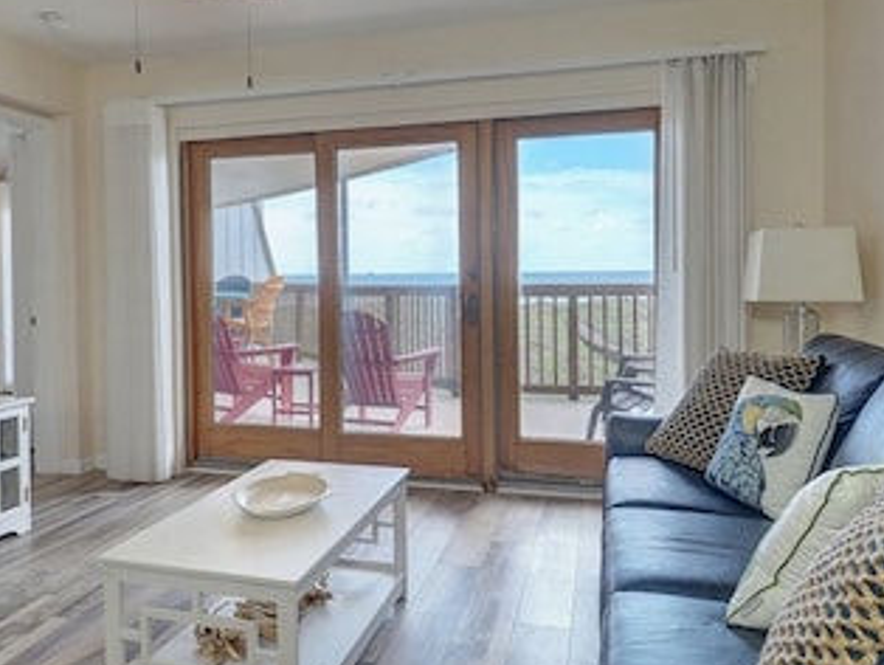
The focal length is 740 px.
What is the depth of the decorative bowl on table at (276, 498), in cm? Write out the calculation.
Edges: (237, 504), (328, 486)
Physical span ≈ 28.7 cm
Apparent span = sqrt((328 - 237)^2 + (504 - 486)^2) = 93 px
Depth = focal length * physical span / apparent span = 740 * 28.7 / 93 = 228.4 cm
